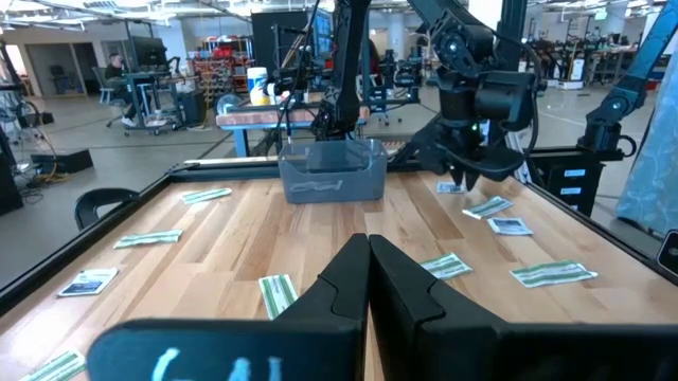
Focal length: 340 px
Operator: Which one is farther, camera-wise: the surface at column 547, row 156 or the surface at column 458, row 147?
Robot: The surface at column 547, row 156
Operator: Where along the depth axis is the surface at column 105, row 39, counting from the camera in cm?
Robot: Around 425.1 cm
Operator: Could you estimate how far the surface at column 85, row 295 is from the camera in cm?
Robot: Around 40.0 cm
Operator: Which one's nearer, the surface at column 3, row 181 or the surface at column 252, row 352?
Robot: The surface at column 252, row 352
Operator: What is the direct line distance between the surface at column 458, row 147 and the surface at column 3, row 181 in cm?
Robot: Around 398.1 cm
